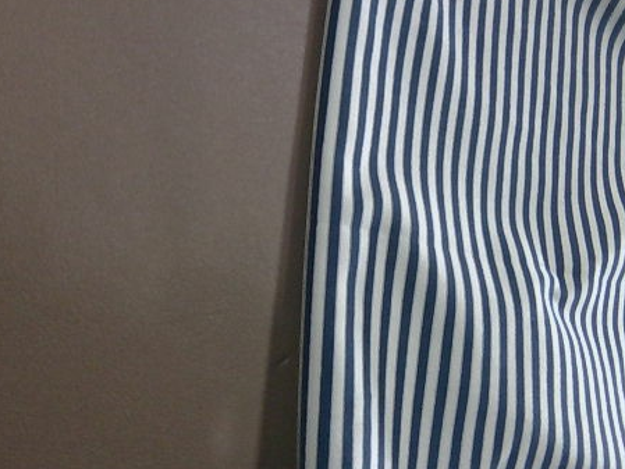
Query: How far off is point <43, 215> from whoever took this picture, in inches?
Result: About 5 inches
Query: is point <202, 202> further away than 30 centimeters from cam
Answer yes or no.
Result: No
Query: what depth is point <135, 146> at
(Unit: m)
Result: About 0.15 meters
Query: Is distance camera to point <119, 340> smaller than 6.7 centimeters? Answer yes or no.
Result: No
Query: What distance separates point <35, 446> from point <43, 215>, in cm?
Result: About 5 centimeters
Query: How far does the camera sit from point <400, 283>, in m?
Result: About 0.18 meters
